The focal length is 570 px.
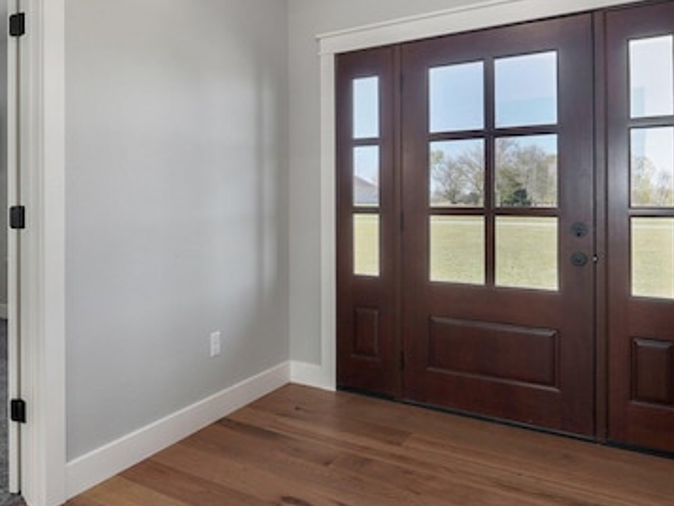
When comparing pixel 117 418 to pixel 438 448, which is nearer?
pixel 117 418

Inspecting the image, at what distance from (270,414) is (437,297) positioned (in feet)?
3.60

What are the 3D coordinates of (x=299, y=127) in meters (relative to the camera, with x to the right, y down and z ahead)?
(-0.25, -0.79, 3.51)

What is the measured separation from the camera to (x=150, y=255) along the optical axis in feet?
8.08

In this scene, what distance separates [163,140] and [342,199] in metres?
1.25

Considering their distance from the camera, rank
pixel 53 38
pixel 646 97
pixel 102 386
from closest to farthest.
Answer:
pixel 53 38 → pixel 102 386 → pixel 646 97

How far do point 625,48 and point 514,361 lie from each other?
5.13 ft

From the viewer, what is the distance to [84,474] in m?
2.14

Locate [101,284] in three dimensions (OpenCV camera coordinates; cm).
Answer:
(-97, 13, 220)

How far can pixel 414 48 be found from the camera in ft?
10.4

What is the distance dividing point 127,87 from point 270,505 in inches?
69.5

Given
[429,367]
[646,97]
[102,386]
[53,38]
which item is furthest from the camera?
[429,367]

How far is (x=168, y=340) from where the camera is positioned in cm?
261

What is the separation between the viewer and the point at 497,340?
10.3 ft

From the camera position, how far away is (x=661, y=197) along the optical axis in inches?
110

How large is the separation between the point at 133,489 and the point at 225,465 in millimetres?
420

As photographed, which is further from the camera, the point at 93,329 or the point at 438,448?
the point at 438,448

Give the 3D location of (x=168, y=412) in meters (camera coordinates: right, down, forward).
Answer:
(-0.80, 0.75, 2.62)

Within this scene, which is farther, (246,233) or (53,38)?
(246,233)

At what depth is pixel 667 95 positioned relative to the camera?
2.75 metres

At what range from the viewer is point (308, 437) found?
2.83 m

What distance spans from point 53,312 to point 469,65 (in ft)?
7.82

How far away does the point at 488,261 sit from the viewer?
3119 millimetres
